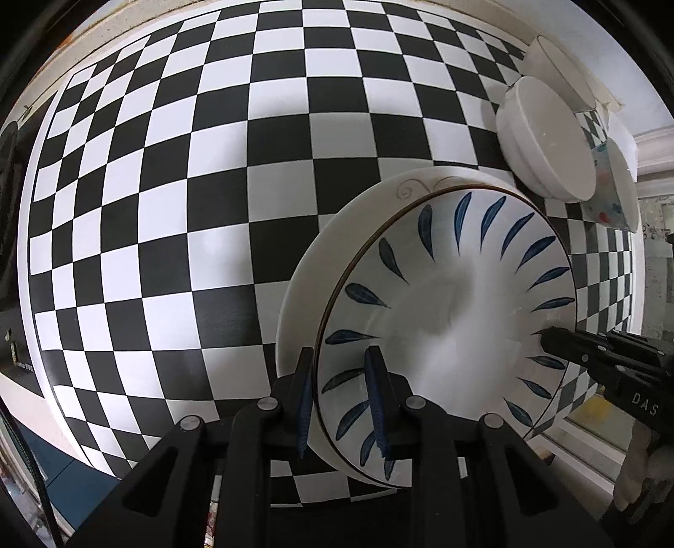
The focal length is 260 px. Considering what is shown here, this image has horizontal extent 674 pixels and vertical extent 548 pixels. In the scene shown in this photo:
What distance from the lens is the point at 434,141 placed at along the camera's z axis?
163mm

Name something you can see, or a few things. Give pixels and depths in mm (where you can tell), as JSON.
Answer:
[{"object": "plain white bowl", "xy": [543, 139]}, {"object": "black-and-white checkered table", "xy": [189, 189], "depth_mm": 144}]

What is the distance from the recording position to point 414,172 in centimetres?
12.2

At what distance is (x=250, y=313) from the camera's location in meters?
0.154

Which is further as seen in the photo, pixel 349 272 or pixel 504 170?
pixel 504 170

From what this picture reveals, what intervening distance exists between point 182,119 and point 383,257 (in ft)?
0.586

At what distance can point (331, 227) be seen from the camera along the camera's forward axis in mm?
116

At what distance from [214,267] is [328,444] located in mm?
126

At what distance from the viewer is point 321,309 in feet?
0.374

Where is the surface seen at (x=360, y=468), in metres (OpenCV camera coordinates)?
(0.012, 0.101, 0.117)

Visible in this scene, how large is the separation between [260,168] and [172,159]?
0.228 feet

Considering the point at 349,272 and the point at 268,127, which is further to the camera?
the point at 268,127

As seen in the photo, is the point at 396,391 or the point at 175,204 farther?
the point at 175,204

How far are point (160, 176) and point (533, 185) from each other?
284 mm

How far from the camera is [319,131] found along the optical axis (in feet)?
0.500

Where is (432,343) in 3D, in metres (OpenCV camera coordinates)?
(0.056, 0.035, 0.145)

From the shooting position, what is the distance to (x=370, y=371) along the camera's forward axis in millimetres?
100

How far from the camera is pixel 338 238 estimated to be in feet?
0.377
